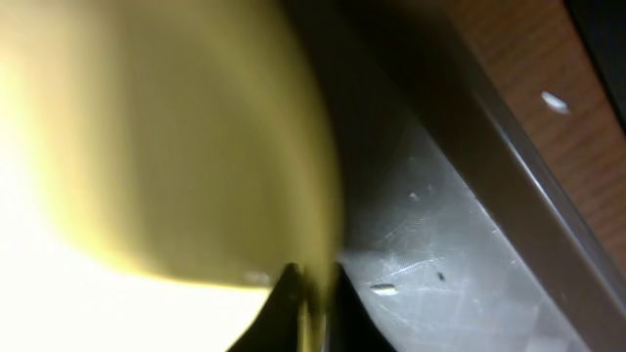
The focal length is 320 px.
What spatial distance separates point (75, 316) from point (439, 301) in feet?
0.41

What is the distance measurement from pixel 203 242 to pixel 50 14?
7.5 cm

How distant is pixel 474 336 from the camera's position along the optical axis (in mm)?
105

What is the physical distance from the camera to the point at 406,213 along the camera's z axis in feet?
0.31

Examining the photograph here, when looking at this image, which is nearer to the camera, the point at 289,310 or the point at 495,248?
the point at 289,310

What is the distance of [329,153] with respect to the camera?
0.09 metres

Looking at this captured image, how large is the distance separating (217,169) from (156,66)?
3.3 cm

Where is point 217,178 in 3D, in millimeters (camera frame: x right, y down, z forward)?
(-28, 1, 94)

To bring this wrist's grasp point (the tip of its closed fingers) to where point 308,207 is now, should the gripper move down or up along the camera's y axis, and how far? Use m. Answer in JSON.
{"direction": "up", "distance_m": 0.025}

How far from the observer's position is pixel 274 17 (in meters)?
0.08

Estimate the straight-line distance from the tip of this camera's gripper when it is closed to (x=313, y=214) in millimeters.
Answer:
23

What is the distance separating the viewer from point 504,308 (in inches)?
3.98

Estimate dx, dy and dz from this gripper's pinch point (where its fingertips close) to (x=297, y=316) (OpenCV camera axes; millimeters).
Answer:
(-3, 1, -15)

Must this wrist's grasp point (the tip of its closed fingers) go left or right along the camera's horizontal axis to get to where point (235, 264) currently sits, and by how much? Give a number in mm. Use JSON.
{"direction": "left", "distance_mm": 24}

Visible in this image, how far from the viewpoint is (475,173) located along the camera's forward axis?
91 millimetres

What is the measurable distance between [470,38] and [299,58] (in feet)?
0.15

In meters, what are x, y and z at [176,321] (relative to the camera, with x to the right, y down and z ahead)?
(-0.046, 0.050, 0.108)

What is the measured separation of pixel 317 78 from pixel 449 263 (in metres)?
0.07

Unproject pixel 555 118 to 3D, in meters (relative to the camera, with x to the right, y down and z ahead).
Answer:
(0.066, -0.015, 0.085)

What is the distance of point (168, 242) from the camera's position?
0.329ft

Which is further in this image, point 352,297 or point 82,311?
point 82,311

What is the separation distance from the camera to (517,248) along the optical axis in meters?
0.10

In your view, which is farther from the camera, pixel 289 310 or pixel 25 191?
pixel 25 191

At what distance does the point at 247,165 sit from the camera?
3.67 inches

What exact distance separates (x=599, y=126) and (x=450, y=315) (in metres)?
0.07
